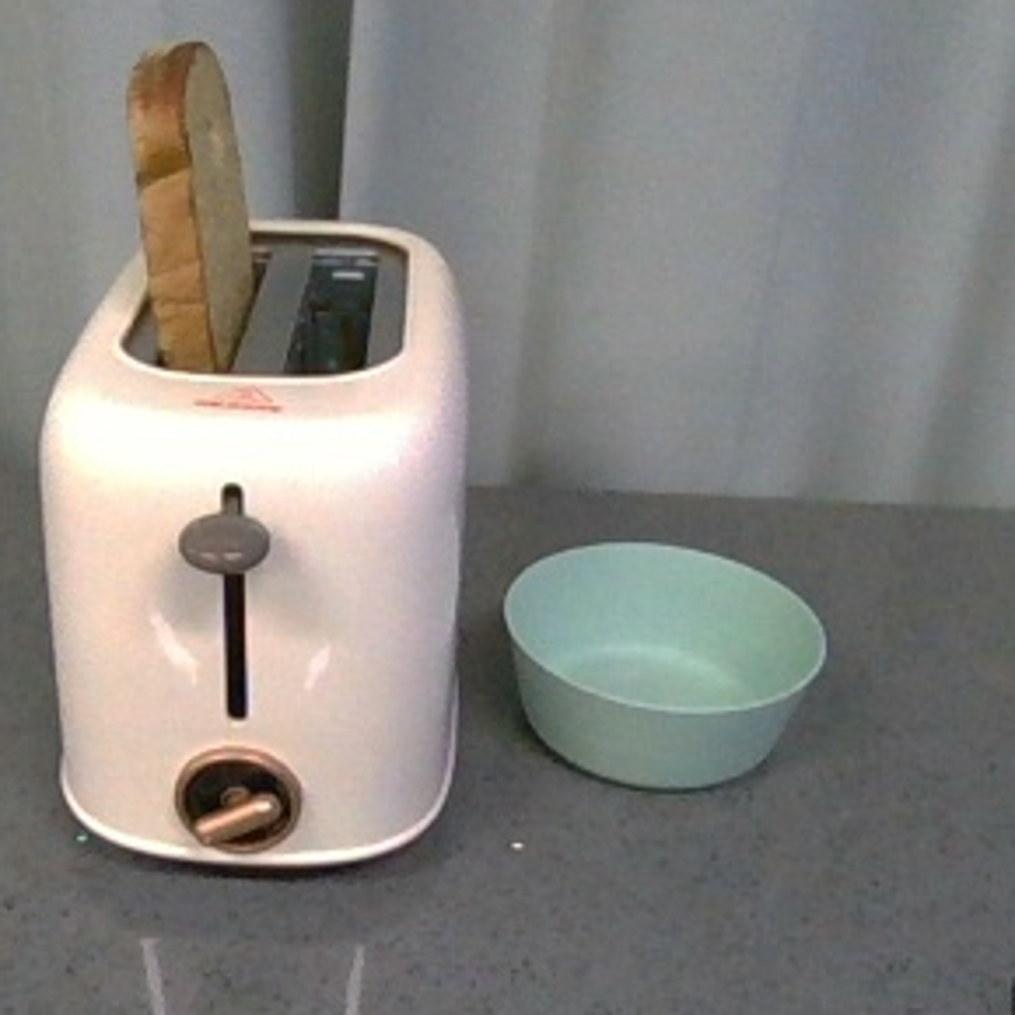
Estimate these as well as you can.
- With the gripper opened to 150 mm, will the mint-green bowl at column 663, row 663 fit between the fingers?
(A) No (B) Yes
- (B) Yes
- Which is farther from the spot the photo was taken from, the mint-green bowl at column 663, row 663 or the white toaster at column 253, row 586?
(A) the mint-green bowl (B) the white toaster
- (A) the mint-green bowl
